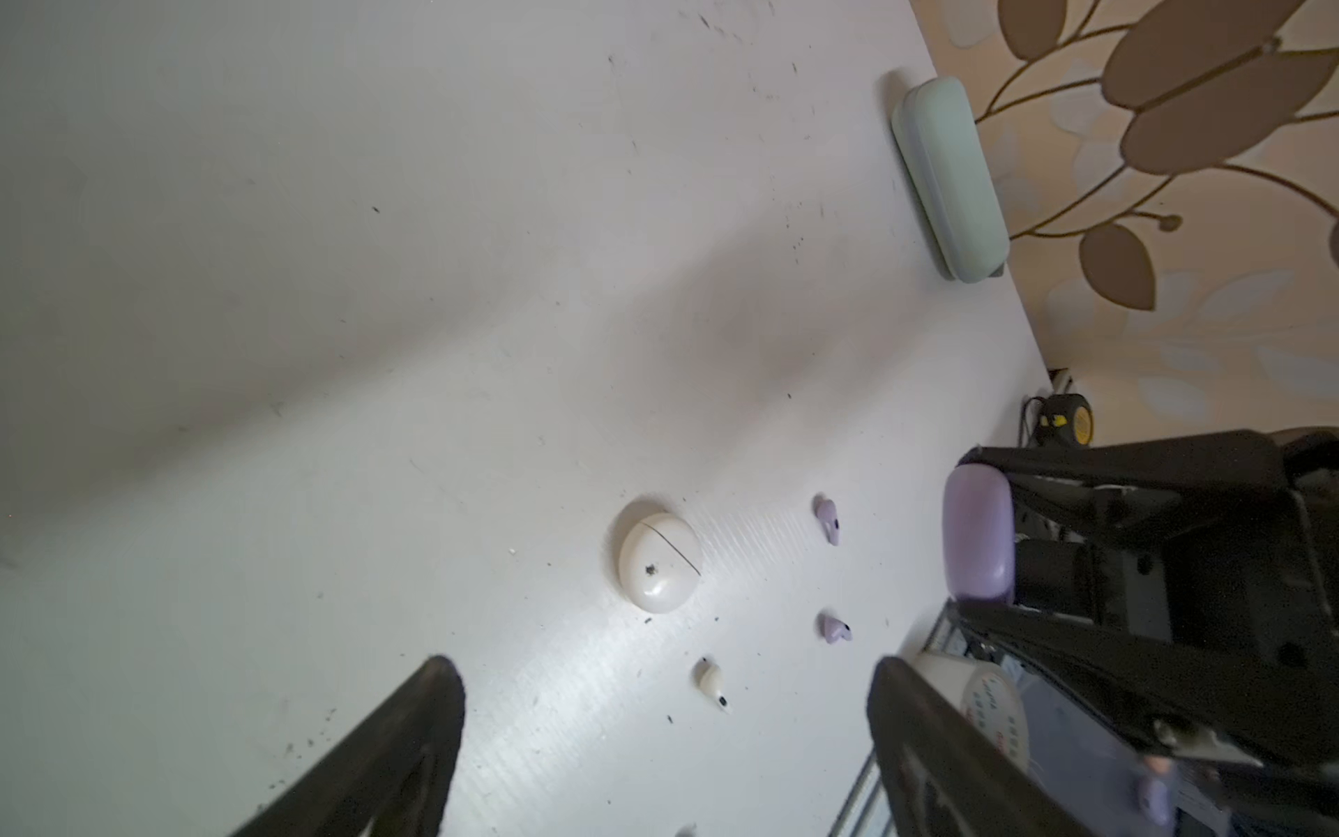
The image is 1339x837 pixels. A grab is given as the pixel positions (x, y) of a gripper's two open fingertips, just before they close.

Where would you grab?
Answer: [[637, 631], [669, 494]]

